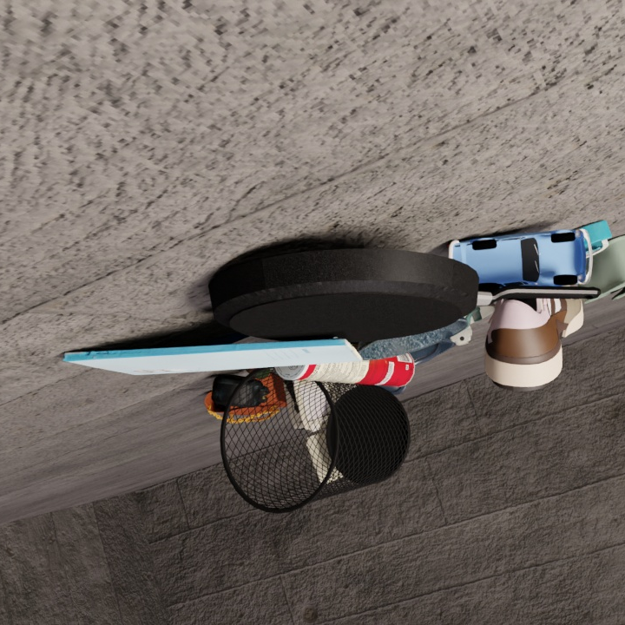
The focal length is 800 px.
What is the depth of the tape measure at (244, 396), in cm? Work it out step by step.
Edges: (211, 388), (269, 392)
Physical span across the line of sight ≈ 7.8 cm
Apparent span = sqrt((269 - 211)^2 + (392 - 388)^2) = 58 px
Depth = focal length * physical span / apparent span = 800 * 7.8 / 58 = 107.6 cm
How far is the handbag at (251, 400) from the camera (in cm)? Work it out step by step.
Edges: (203, 401), (286, 394)
Physical span across the line of sight ≈ 13.5 cm
Apparent span = sqrt((286 - 203)^2 + (401 - 394)^2) = 83 px
Depth = focal length * physical span / apparent span = 800 * 13.5 / 83 = 130.1 cm
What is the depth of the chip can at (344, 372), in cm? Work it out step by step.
Edges: (282, 379), (414, 366)
Physical span across the line of sight ≈ 16.4 cm
Apparent span = sqrt((414 - 282)^2 + (379 - 366)^2) = 133 px
Depth = focal length * physical span / apparent span = 800 * 16.4 / 133 = 98.6 cm
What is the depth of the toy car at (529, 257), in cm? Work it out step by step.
Edges: (449, 257), (591, 244)
Physical span across the line of sight ≈ 14.1 cm
Apparent span = sqrt((591 - 449)^2 + (257 - 244)^2) = 143 px
Depth = focal length * physical span / apparent span = 800 * 14.1 / 143 = 78.9 cm
